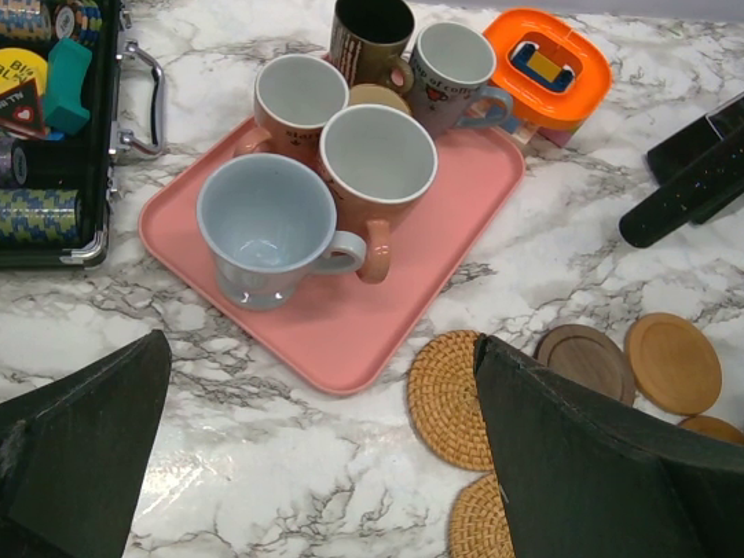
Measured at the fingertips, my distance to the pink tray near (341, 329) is 26.7 centimetres.
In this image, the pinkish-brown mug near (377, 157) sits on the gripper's right.
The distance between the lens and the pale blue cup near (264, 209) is 38.2 centimetres.
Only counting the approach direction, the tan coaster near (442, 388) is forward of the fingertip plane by 11.9 centimetres.
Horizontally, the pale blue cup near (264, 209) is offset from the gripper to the left.
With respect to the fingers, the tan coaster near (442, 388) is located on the right.
